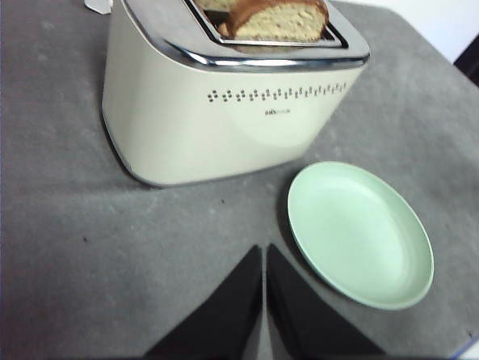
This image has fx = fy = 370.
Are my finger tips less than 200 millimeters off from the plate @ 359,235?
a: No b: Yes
a

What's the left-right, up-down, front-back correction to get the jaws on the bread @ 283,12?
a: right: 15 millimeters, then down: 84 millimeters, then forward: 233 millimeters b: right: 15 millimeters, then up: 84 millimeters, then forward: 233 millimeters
b

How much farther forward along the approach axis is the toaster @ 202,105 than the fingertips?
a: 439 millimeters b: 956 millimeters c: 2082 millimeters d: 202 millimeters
d

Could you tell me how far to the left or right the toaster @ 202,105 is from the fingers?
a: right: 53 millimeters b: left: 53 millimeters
b

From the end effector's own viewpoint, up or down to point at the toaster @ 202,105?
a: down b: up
b

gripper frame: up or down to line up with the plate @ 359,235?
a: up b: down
b

